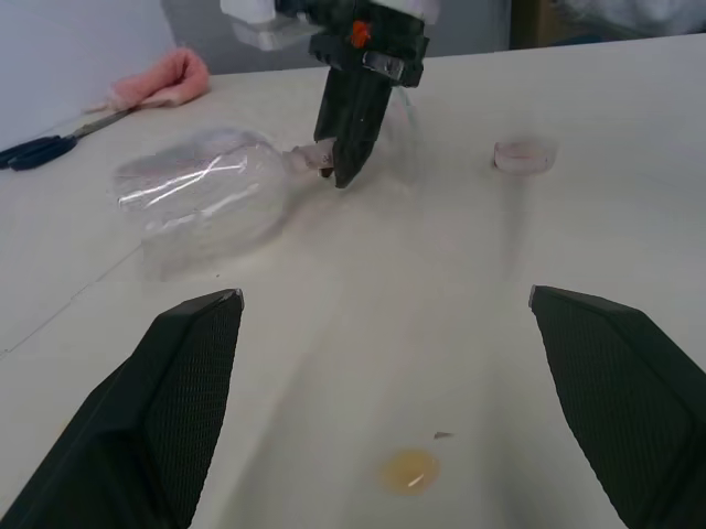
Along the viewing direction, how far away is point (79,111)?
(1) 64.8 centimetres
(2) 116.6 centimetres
1
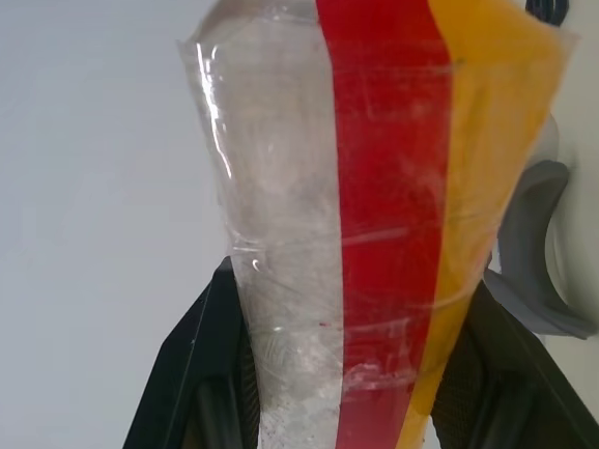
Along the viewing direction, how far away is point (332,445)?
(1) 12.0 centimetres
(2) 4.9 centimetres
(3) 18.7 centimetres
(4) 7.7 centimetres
4
